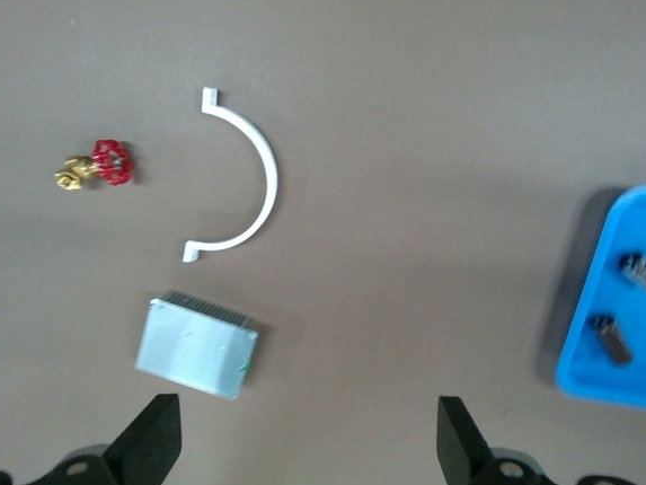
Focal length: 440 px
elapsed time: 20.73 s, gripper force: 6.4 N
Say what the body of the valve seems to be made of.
It seems to be made of brass or a similar gold-coloured metal.
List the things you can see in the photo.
There is a brass valve with a red knob, a white curved handle, a silver finned metal block, a blue tray holding two small dark and metallic items, and two black gripper fingers.
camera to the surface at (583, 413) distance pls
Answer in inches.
around 22.3 inches
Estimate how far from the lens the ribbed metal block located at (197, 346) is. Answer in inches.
around 20.8 inches
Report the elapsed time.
The elapsed time is 20.73 s.
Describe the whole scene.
Several hardware pieces lie spread out on a plain grey-brown surface, seen from above. A small valve, a curved white piece and a silvery block are on the left, while a blue tray with a couple of small items is cut off by the right edge. Black gripper parts show along the bottom.
